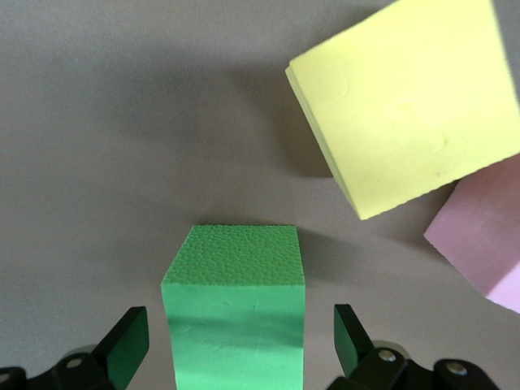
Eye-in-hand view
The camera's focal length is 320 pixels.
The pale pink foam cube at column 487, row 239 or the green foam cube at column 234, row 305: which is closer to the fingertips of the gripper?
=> the green foam cube
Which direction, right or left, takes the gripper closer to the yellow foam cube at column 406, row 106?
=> right
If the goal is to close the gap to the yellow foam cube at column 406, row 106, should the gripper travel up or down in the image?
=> up
